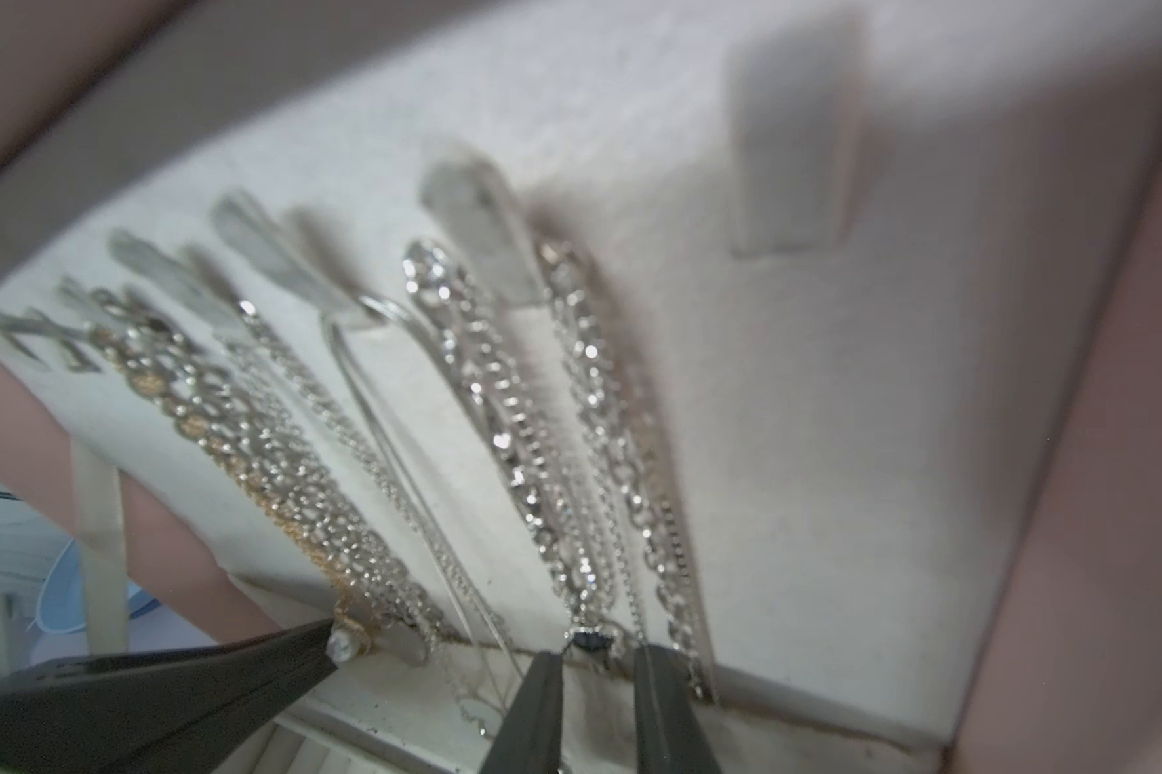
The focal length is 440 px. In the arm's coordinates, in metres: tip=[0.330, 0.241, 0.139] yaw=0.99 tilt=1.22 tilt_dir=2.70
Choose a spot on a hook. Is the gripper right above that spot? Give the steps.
Hook: pixel (476, 219)
Where the gripper would land: (598, 656)
Error right in the picture ≈ 0.015 m (as if seen from straight overhead; perspective puts the point's pixel left of the landing spot)
Error up in the picture ≈ 0.021 m
Picture right, in the arm's axes = (cos(yaw), sin(yaw)) = (cos(0.99), sin(0.99)) = (0.549, 0.836)
Picture up, in the arm's axes = (-sin(yaw), cos(yaw)) = (-0.836, 0.549)
Move = error right · picture right + error up · picture up = 0.015 · (0.549, 0.836) + 0.021 · (-0.836, 0.549) = (-0.009, 0.024) m
New position = tip + move = (0.330, 0.241) + (-0.009, 0.024) = (0.321, 0.265) m
Distance to move = √((-0.009)² + 0.024²) = 0.026 m
Lined up (within 0.02 m)? 0.026 ≥ 0.02, so no
